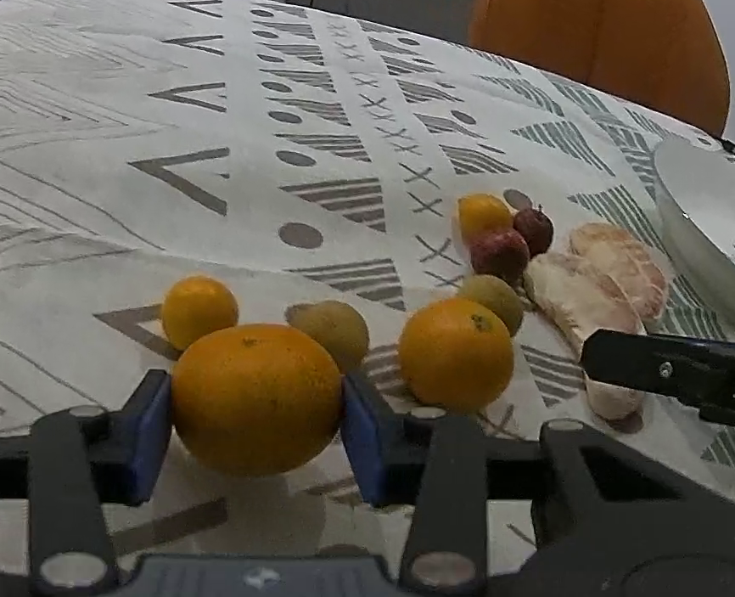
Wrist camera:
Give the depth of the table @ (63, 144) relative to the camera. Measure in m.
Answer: 0.250 m
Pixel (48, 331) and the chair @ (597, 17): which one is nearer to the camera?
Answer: pixel (48, 331)
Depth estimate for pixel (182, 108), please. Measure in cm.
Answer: 30.6 cm
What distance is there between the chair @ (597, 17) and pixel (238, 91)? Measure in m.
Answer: 0.691 m
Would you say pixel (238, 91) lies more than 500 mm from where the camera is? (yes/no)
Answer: no
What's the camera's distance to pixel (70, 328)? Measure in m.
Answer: 0.186 m
